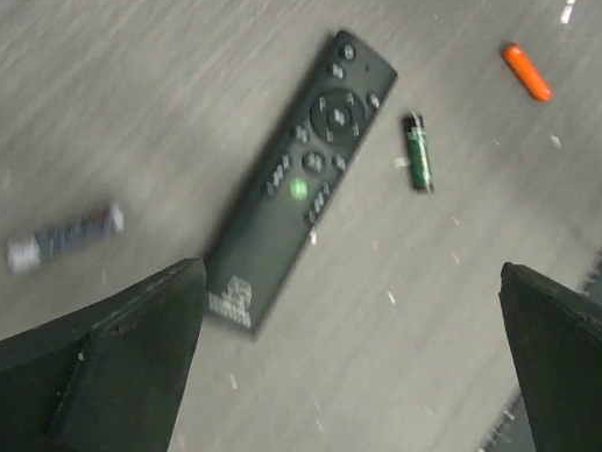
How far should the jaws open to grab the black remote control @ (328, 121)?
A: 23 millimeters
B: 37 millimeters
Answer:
B
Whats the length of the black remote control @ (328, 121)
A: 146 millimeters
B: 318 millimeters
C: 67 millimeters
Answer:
A
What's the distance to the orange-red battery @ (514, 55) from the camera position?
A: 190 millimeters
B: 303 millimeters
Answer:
B
